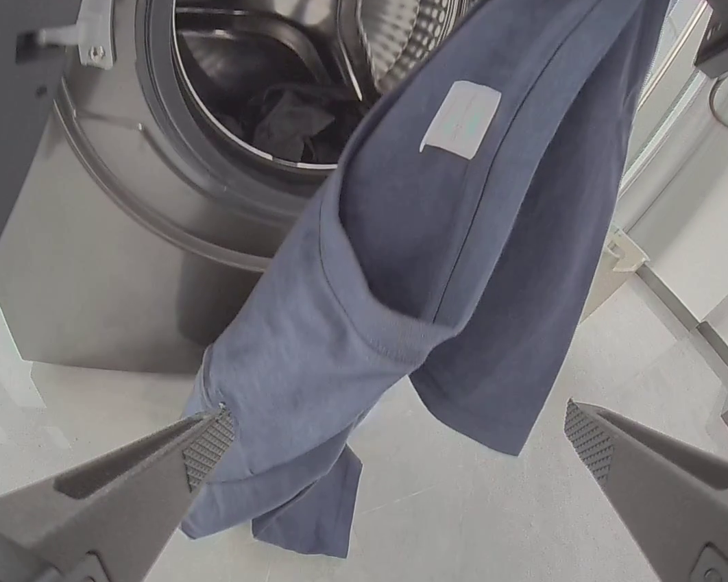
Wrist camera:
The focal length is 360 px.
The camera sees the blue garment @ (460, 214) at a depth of 13.1 cm.
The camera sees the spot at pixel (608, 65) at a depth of 11.1 cm.
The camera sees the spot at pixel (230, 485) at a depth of 26.4 cm.
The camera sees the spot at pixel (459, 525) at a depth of 48.9 cm.
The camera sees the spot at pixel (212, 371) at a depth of 25.5 cm.
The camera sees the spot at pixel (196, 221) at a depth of 29.9 cm.
